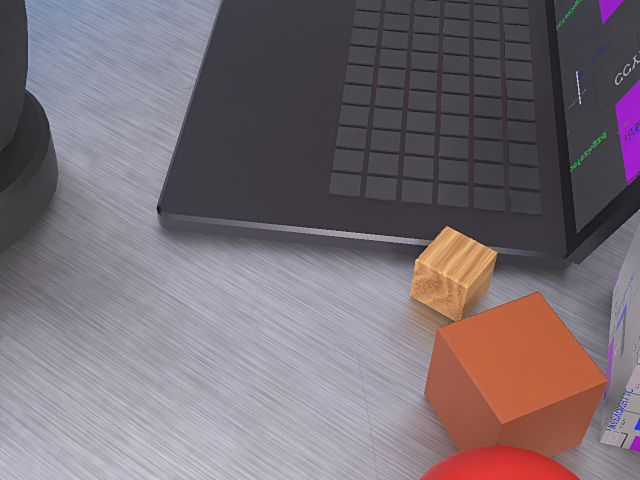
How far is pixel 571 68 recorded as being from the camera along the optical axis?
0.565 m

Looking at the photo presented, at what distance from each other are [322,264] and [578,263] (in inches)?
5.06

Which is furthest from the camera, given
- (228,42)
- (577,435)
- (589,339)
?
(228,42)

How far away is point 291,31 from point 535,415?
0.317 metres

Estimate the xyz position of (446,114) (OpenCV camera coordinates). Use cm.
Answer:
(7.3, -7.2, 56.0)

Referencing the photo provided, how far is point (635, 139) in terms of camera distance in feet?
1.539

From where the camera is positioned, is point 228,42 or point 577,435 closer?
point 577,435

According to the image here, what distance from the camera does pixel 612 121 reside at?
497 mm

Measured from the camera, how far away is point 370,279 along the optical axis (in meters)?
0.489

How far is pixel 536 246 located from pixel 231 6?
0.262 meters

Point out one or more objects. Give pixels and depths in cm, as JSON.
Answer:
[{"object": "cube", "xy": [452, 274], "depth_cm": 45.5}]

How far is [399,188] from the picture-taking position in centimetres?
51.7

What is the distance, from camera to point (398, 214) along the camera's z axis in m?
0.504

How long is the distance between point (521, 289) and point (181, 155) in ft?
0.635

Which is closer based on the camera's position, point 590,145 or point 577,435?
point 577,435

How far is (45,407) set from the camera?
43.2cm

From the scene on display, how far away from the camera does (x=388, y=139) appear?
54.2 centimetres

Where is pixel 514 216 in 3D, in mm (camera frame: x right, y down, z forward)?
(101, -12, 506)
